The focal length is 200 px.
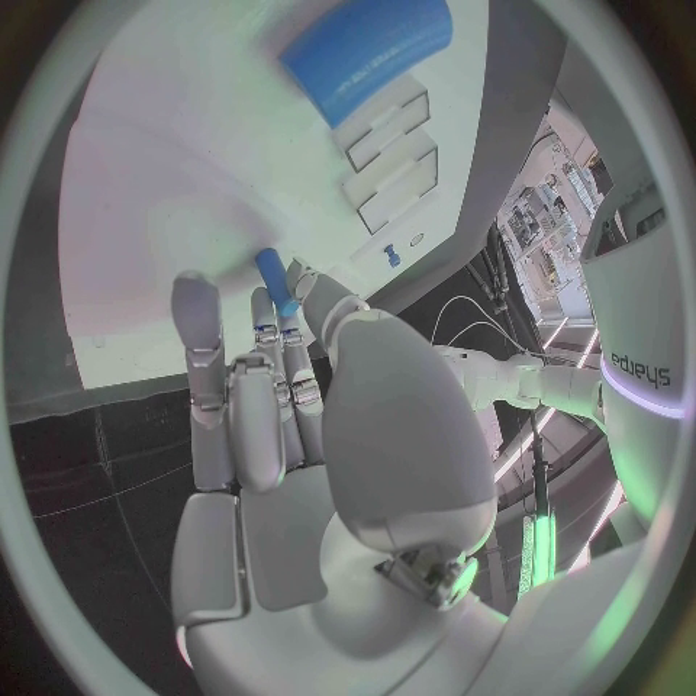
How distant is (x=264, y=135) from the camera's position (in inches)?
2.69

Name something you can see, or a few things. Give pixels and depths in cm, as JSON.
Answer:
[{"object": "small blue peg", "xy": [273, 277], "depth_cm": 12.3}]

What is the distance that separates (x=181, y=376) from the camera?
0.224 metres

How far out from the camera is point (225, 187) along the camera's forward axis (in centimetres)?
8.0

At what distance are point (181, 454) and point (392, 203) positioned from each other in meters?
0.857

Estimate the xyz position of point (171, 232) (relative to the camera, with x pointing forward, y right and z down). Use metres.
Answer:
(0.079, -0.094, -0.051)

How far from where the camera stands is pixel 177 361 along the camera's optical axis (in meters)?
0.188

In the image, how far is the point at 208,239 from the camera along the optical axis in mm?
99

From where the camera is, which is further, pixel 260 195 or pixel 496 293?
pixel 496 293

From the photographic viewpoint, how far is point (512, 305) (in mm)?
1093

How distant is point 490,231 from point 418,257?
515 mm

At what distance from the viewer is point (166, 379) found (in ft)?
0.662

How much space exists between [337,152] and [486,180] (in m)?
0.236

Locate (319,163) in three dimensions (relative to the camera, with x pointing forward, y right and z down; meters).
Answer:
(0.097, -0.012, -0.087)

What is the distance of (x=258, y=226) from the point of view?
115 millimetres

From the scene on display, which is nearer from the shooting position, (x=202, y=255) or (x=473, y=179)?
(x=202, y=255)

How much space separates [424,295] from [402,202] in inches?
24.90

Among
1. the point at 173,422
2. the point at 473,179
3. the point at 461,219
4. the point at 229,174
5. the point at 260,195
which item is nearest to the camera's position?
the point at 229,174
